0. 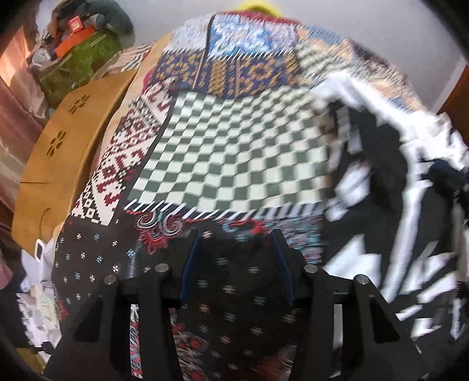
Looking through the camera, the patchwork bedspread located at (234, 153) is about nineteen centimetres away.
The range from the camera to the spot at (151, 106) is twenty-three centimetres.
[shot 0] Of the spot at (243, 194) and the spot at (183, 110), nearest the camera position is the spot at (243, 194).
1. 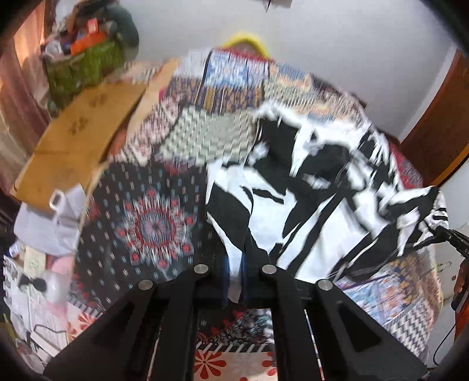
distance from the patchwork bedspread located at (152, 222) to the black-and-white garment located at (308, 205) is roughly nineteen centimetres
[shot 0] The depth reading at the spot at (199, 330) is ten centimetres.
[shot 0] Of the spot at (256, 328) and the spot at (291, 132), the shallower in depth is the spot at (256, 328).
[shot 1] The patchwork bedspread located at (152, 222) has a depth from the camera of twenty-one centimetres.
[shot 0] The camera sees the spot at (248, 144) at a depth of nineteen centimetres.
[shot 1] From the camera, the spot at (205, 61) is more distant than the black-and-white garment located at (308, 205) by twenty-nine centimetres.
